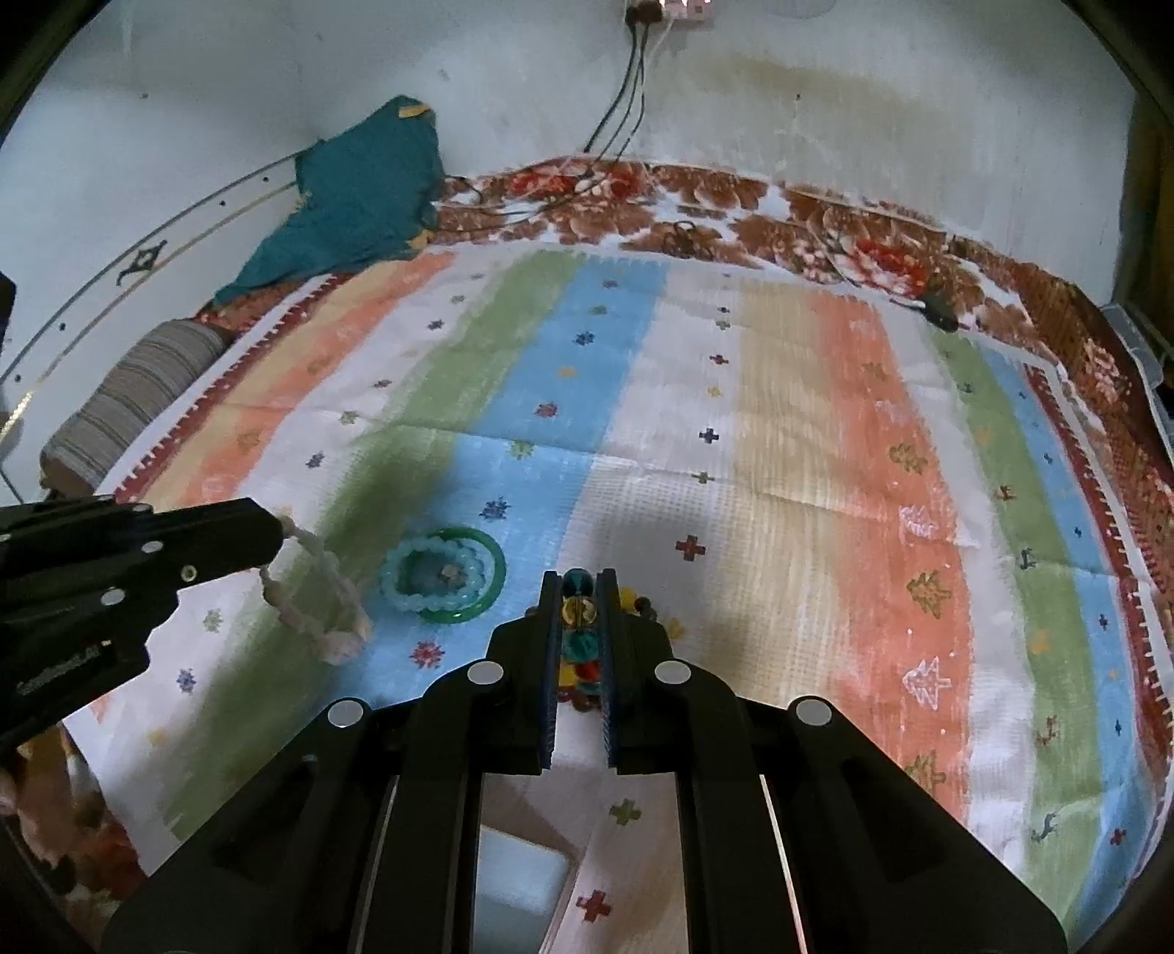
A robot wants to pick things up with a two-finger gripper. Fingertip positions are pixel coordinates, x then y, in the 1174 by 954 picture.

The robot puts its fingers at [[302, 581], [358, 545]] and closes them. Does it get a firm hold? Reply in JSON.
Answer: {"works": true}

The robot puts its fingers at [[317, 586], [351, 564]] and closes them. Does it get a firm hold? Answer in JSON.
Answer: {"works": true}

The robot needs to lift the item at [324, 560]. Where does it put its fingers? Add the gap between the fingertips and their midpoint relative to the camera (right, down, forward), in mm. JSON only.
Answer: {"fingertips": [[318, 589], [353, 565]], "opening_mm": 32, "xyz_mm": [-169, 66, 267]}

